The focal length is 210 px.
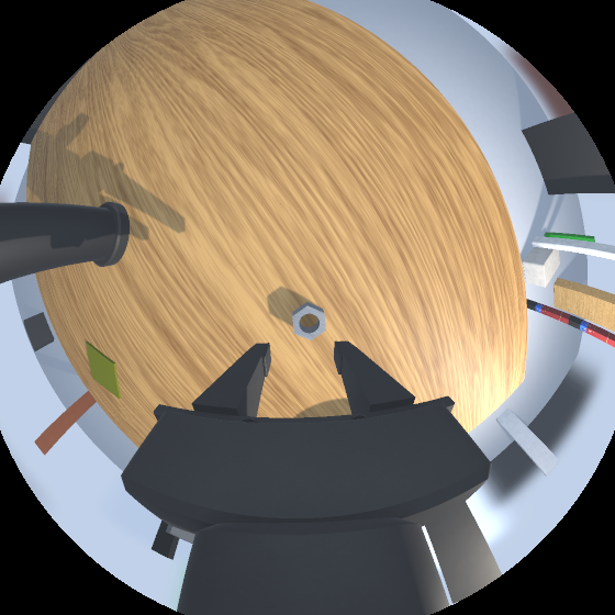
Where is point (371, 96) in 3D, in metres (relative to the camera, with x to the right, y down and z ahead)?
(0.080, -0.264, 0.150)

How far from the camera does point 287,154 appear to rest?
0.572 feet

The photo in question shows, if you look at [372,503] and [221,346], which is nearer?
[372,503]

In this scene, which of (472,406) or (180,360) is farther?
(472,406)

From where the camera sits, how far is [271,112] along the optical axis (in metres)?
0.157

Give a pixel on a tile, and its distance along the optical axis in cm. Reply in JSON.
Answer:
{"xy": [103, 370], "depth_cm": 23.3}

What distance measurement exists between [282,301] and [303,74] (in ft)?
0.986

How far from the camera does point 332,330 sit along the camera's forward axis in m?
0.226

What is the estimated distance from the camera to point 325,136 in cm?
16.9

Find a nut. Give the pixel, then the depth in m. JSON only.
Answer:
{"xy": [312, 330], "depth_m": 0.214}

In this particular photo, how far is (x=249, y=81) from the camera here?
0.456 ft

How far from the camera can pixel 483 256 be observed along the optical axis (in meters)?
0.207

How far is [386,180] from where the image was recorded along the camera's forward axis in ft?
0.604

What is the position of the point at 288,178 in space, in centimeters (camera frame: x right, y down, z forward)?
(-2.0, -13.2, 18.2)

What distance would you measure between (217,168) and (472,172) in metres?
0.329

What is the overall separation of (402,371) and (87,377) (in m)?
0.613

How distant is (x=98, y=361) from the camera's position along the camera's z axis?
0.228 m

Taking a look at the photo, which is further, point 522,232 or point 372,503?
point 522,232

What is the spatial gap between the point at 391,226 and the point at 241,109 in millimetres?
228
